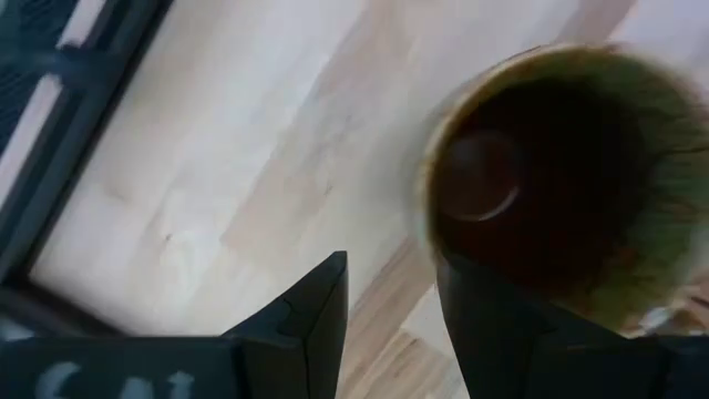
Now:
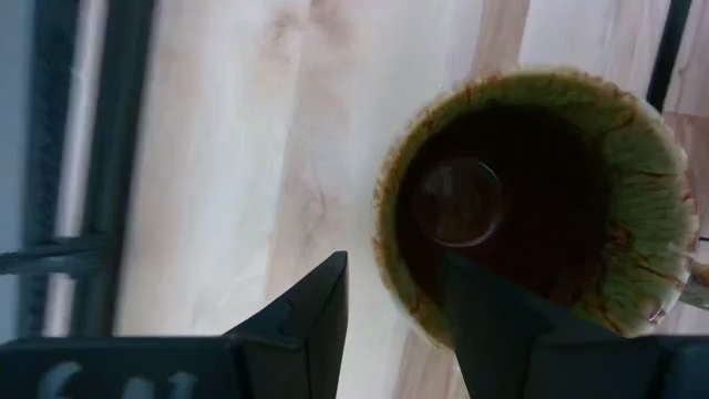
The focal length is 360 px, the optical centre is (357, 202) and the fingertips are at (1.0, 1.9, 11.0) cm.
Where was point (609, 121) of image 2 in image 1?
[682, 143]
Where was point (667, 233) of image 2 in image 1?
[679, 263]
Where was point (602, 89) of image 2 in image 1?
[694, 107]
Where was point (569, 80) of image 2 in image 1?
[672, 86]
